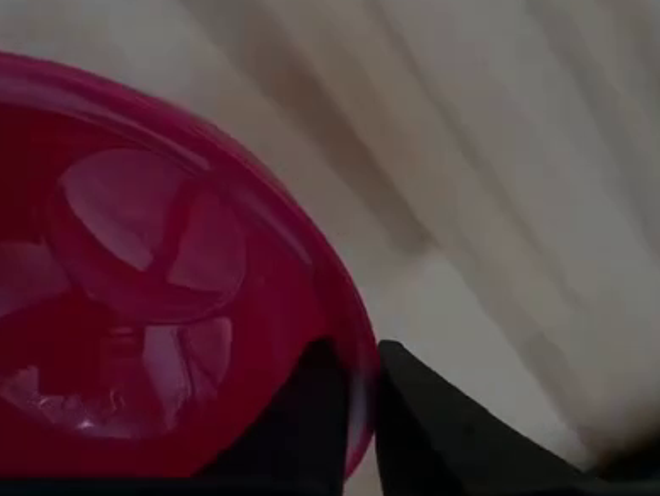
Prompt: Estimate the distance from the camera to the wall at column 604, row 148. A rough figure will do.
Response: 18 cm

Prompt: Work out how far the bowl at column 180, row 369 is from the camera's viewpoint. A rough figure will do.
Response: 13 cm

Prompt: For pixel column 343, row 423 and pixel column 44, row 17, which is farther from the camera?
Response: pixel column 44, row 17

